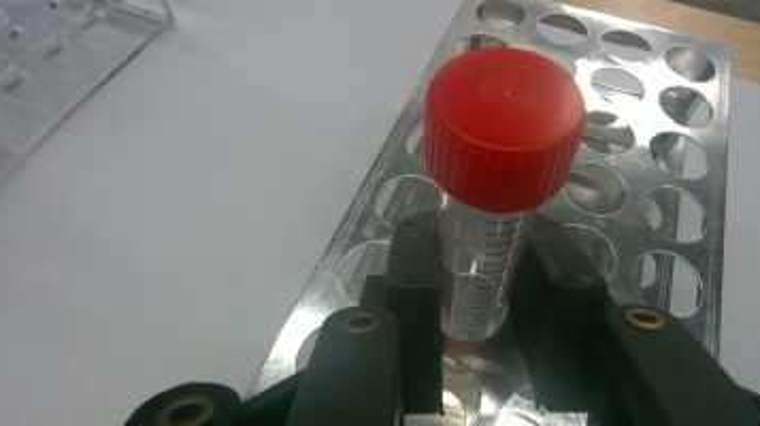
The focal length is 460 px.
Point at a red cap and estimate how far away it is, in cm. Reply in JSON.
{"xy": [507, 113], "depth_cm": 5.6}
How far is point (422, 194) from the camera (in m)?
0.131
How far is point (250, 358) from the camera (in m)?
0.176
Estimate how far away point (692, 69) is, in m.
0.164
